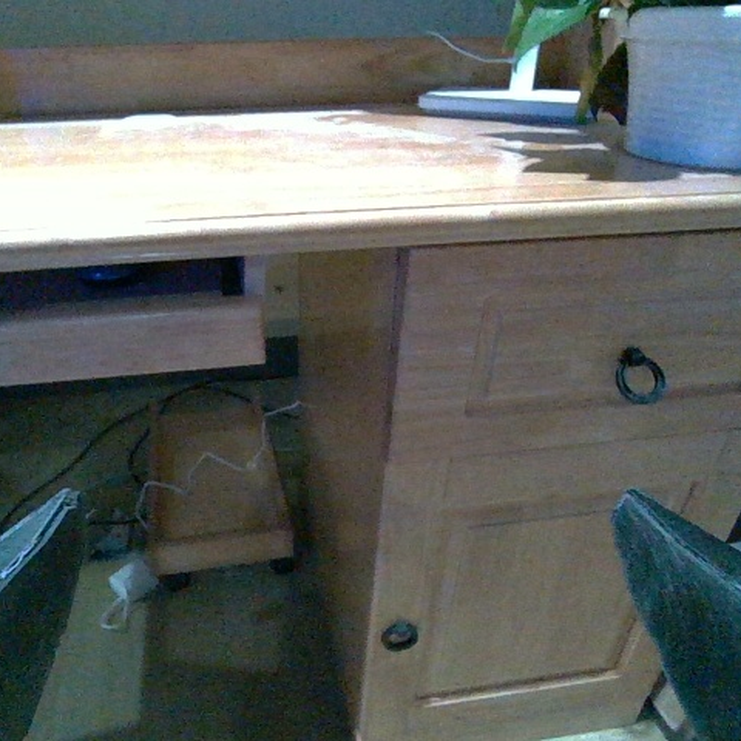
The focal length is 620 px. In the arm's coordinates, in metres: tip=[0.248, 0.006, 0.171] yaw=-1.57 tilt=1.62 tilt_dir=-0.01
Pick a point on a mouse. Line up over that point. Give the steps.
Mouse: pixel (110, 277)
Going straight down, the gripper lands at: (340, 699)
Error right in the image ≈ -0.136 m
Error up in the image ≈ 0.329 m
Image right, in the arm's axes = (cos(yaw), sin(yaw)) = (cos(-1.57), sin(-1.57)) = (0.001, -1.000)
Image up, in the arm's axes = (-sin(yaw), cos(yaw)) = (1.000, 0.001)
Move = error right · image right + error up · image up = -0.136 · (0.001, -1.000) + 0.329 · (1.000, 0.001) = (0.329, 0.136) m
Target = tip + move = (0.248, 0.006) + (0.329, 0.136) = (0.577, 0.142) m
Length of the move = √(0.329² + 0.136²) = 0.356 m
Lined up before the move (within 0.02 m)? 0.356 ≥ 0.02, so no
